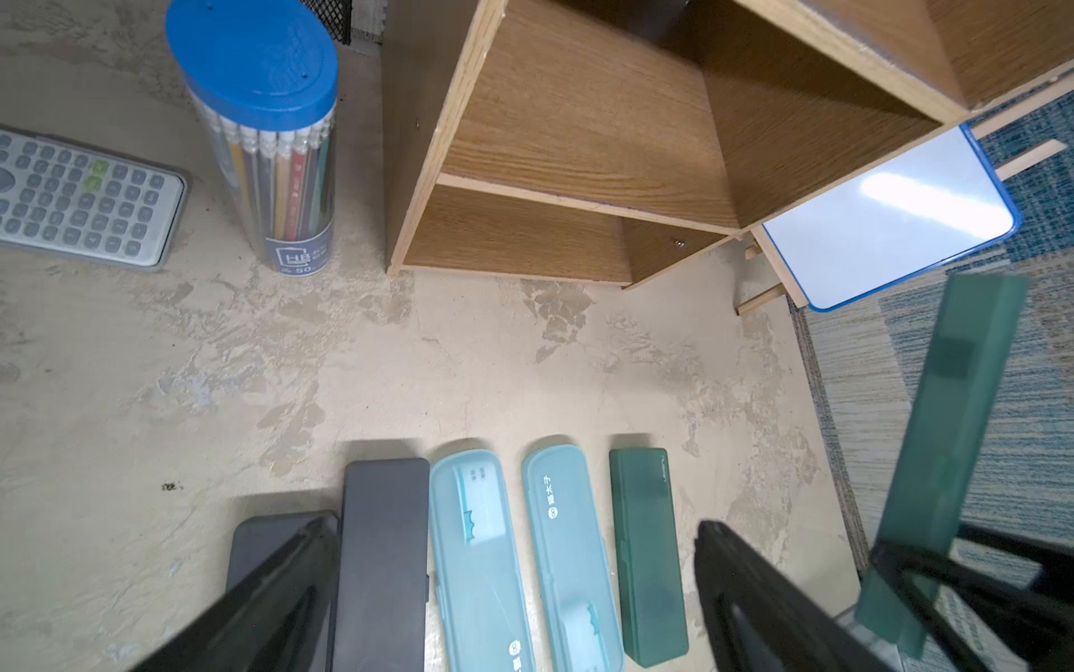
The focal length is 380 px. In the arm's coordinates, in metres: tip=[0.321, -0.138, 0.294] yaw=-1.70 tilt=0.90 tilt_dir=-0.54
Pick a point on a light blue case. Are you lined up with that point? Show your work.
Light blue case: pixel (568, 542)
Where the gripper would land if lowered vertically: (383, 488)
Gap right in the picture ≈ 0.184 m
Gap up in the picture ≈ -0.052 m
Picture right, in the arm's axes = (cos(yaw), sin(yaw)) = (cos(-1.70), sin(-1.70)) = (-0.129, -0.992)
Picture up, in the arm's axes = (-sin(yaw), cos(yaw)) = (0.992, -0.129)
Move = gap right · picture right + gap up · picture up = 0.184 · (-0.129, -0.992) + (-0.052) · (0.992, -0.129) = (-0.075, -0.176) m
Target = tip + move = (0.321, -0.138) + (-0.075, -0.176) = (0.246, -0.314) m
Length of the move = √((-0.075)² + (-0.176)²) = 0.191 m
Lined up (within 0.02 m)? 0.191 ≥ 0.02, so no
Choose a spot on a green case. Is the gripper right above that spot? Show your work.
Green case: pixel (646, 542)
Where the gripper would land if lowered vertically: (383, 488)
Gap right in the picture ≈ 0.278 m
Gap up in the picture ≈ -0.058 m
Picture right, in the arm's axes = (cos(yaw), sin(yaw)) = (cos(-1.70), sin(-1.70)) = (-0.129, -0.992)
Picture up, in the arm's axes = (-sin(yaw), cos(yaw)) = (0.992, -0.129)
Move = gap right · picture right + gap up · picture up = 0.278 · (-0.129, -0.992) + (-0.058) · (0.992, -0.129) = (-0.093, -0.268) m
Target = tip + move = (0.321, -0.138) + (-0.093, -0.268) = (0.228, -0.406) m
Length of the move = √((-0.093)² + (-0.268)²) = 0.284 m
Lined up (within 0.02 m)? 0.284 ≥ 0.02, so no
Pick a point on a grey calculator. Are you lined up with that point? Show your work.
Grey calculator: pixel (87, 204)
Where the gripper would land if lowered vertically: (383, 488)
Gap right in the picture ≈ -0.232 m
Gap up in the picture ≈ 0.190 m
Picture right, in the arm's axes = (cos(yaw), sin(yaw)) = (cos(-1.70), sin(-1.70)) = (-0.129, -0.992)
Picture up, in the arm's axes = (-sin(yaw), cos(yaw)) = (0.992, -0.129)
Move = gap right · picture right + gap up · picture up = -0.232 · (-0.129, -0.992) + 0.190 · (0.992, -0.129) = (0.218, 0.206) m
Target = tip + move = (0.321, -0.138) + (0.218, 0.206) = (0.539, 0.068) m
Length of the move = √(0.218² + 0.206²) = 0.300 m
Lined up (within 0.02 m)? 0.300 ≥ 0.02, so no
